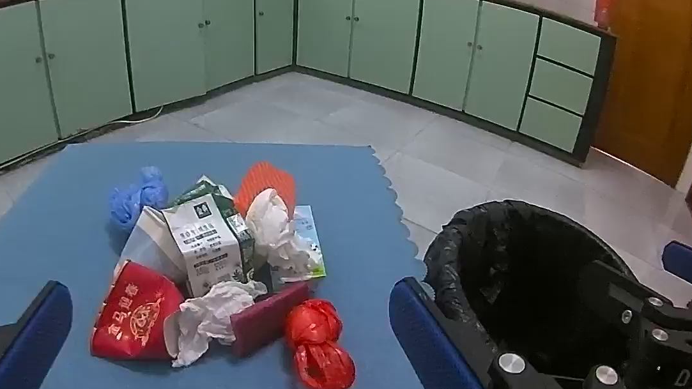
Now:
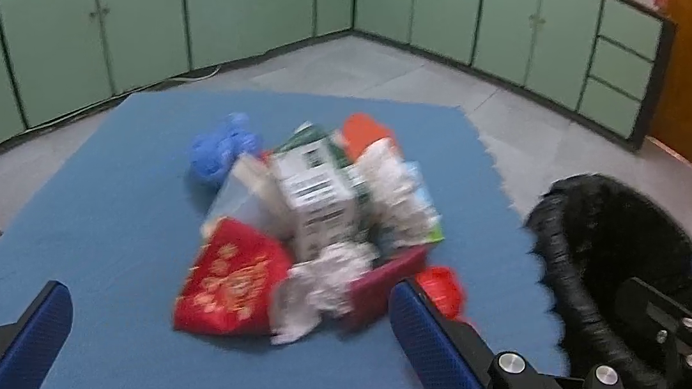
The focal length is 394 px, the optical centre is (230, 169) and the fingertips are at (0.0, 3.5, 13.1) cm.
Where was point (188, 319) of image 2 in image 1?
[102, 346]
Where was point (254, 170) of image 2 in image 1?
[156, 220]
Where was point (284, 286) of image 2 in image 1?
[177, 318]
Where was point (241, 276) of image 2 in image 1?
[142, 310]
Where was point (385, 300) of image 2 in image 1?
[271, 329]
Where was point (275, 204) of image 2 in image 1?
[170, 249]
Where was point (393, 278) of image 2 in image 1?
[272, 310]
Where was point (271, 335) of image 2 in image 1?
[171, 359]
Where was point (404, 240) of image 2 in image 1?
[288, 277]
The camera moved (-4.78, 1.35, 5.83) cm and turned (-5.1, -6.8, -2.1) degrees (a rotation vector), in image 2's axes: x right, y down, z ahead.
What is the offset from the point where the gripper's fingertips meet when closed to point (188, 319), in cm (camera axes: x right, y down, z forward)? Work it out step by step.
Match in image 1: (102, 346)
Lens distortion: too large to triangulate
Depth by eye ≈ 26.9 cm
Right of the camera ≈ -3.0 cm
Down from the camera ≈ 10.8 cm
Offset = (right, down, depth) - fingertips = (-3.0, 10.8, 26.9) - (0.0, 3.5, 13.1) = (-3.0, 7.3, 13.8) cm
Between the fingers? no
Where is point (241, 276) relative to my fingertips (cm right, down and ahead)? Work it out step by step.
Match in image 1: (142, 310)
Lens distortion: too large to triangulate
Depth by eye ≈ 27.9 cm
Right of the camera ≈ 0.8 cm
Down from the camera ≈ 7.8 cm
Offset = (right, down, depth) - fingertips = (0.8, 7.8, 27.9) - (0.0, 3.5, 13.1) = (0.8, 4.3, 14.8) cm
Between the fingers? no
